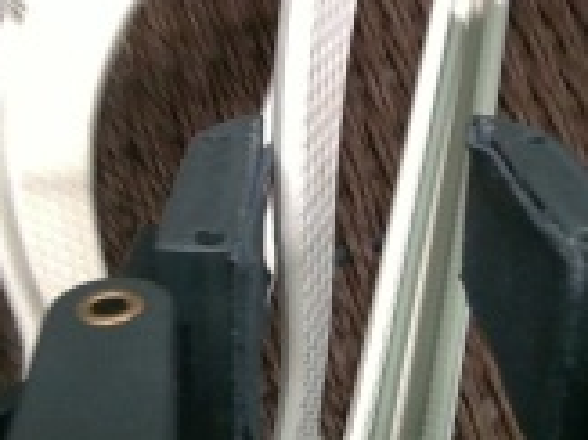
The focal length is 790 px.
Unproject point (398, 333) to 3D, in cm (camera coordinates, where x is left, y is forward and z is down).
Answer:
(-2.8, 21.6, 3.0)

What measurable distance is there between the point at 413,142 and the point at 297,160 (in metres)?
0.146

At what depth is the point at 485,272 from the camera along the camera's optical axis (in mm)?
96

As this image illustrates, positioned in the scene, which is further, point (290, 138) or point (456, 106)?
point (456, 106)

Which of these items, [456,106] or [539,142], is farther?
[456,106]

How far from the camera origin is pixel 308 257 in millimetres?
106

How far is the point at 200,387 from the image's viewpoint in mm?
79

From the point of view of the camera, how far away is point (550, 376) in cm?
7.9

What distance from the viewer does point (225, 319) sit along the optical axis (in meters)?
0.077

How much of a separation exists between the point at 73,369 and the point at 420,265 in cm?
16.8

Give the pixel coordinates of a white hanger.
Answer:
[45,120]

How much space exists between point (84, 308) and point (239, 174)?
0.026m

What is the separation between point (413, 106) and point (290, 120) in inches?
5.94

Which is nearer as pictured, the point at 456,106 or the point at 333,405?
the point at 333,405

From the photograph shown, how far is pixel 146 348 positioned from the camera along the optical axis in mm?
67

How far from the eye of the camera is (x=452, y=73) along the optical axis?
0.247m

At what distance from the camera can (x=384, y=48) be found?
0.840 ft

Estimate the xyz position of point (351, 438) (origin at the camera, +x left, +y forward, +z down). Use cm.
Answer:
(-1.4, 20.5, 5.5)
